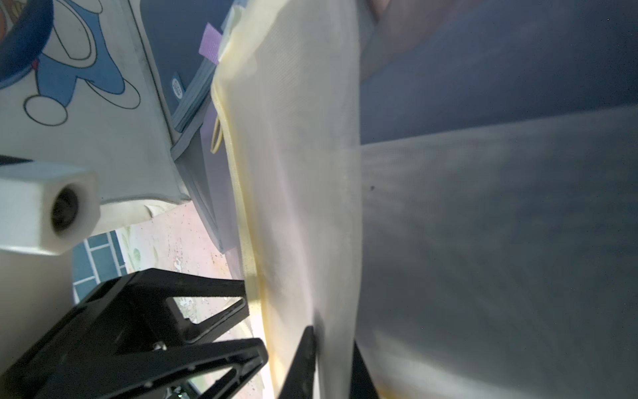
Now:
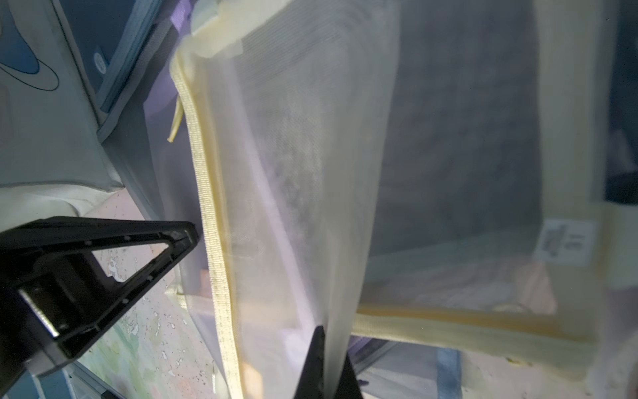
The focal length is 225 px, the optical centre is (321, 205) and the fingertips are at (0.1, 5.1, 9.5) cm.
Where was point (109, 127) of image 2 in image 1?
[181, 146]
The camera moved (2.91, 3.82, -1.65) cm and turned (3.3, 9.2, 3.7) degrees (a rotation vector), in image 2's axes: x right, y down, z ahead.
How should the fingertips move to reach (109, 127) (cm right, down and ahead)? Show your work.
Match in image 1: (181, 146)
Lens distortion: small
Without the rotation = (181, 146) rotated by (-3.3, -9.2, -3.7) degrees = (124, 165)
Parallax in y = 165 - 127 = 38 px
Pixels from centre = 165 - 205 = -40 px
Depth = (focal length * move down - pixels from centre * move ahead) / parallax = (225 * 3.82 - (-40) * (-1.65)) / 38 = (859.5 - 66) / 38 = 793.5 / 38 = 20.9 cm
Right of the camera ~ -19.8 cm
Down from the camera ~ -6.8 cm
From the fingertips = (right, down, depth) - fingertips = (-19.8, -6.8, 20.9) - (0.1, 5.1, 9.5) = (-19.9, -11.9, 11.4) cm
Between the fingers? no
